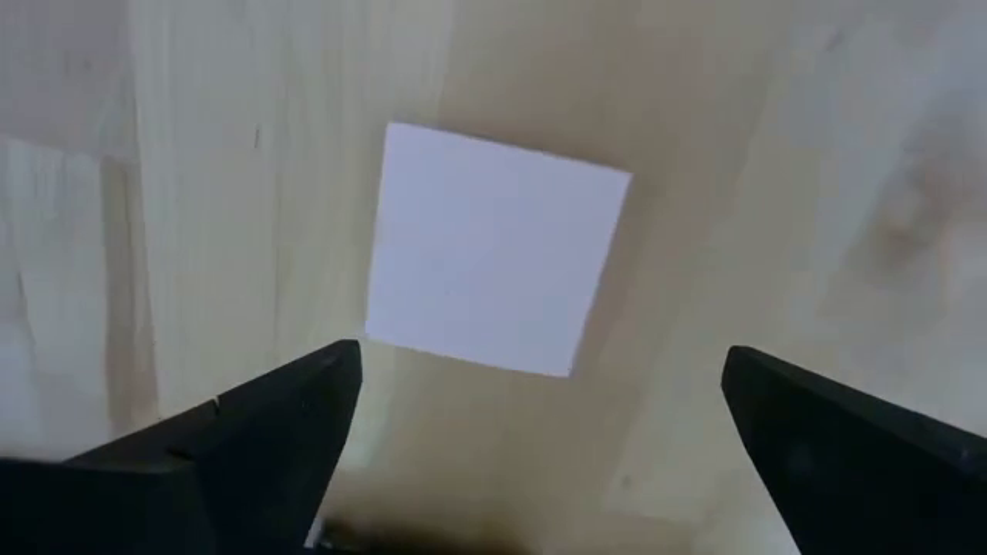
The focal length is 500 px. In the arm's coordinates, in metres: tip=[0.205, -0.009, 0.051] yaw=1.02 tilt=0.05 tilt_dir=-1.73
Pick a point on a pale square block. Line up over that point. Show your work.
Pale square block: pixel (497, 252)
Spot straight below the gripper: (536, 268)
Offset right in the image ≈ -0.014 m
Offset up in the image ≈ 0.006 m
Image right, in the arm's axes = (cos(yaw), sin(yaw)) = (cos(1.02), sin(1.02)) = (0.523, 0.852)
Image up, in the arm's axes = (-sin(yaw), cos(yaw)) = (-0.852, 0.523)
Move = offset right * image right + offset up * image up = -0.014 * (0.523, 0.852) + 0.006 * (-0.852, 0.523) = (-0.012, -0.009) m
Goal = tip + move = (0.205, -0.009) + (-0.012, -0.009) = (0.193, -0.018) m
Length of the move = sqrt((-0.012)^2 + (-0.009)^2) = 0.015 m
Lined up to begin with (within 0.02 m)? 0.015 < 0.02, so yes
